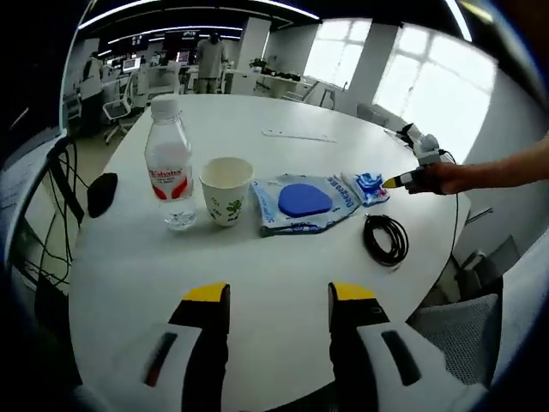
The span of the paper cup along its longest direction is 9 cm.
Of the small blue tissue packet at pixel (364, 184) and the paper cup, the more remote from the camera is the small blue tissue packet.
